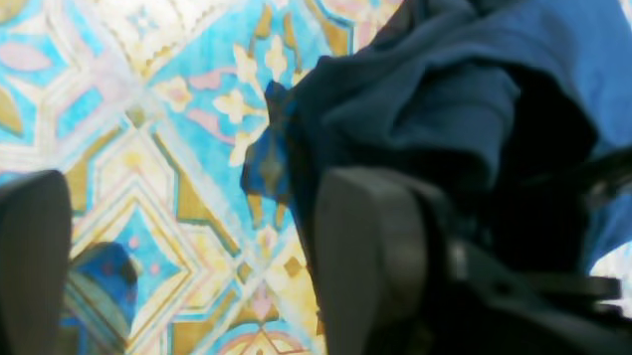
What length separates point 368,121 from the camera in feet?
0.698

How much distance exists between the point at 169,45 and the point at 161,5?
1.4 cm

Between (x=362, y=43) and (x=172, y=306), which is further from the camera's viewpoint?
(x=362, y=43)

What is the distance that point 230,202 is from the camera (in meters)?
0.211

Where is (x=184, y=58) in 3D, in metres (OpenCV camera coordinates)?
(-0.049, -0.044, 0.201)

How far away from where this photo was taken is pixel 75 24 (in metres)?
0.172

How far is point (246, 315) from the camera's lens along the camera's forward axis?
21.2 cm

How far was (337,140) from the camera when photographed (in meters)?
0.220

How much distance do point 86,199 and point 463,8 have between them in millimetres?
191

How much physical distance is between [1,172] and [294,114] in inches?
4.84

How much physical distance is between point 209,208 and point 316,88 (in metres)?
0.068

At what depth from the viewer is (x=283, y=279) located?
227 millimetres

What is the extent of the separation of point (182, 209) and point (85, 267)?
0.043 metres

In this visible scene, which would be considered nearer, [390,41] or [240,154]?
[240,154]

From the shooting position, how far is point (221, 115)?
0.211m

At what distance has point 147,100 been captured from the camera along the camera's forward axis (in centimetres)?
18.9

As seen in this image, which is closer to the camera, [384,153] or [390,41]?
[384,153]

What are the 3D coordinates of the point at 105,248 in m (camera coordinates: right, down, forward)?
(-0.071, 0.024, 0.174)

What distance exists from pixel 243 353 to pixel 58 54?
0.130m

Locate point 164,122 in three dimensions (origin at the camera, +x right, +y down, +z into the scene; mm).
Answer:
(-55, -20, 193)

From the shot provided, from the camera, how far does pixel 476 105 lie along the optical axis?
219 mm
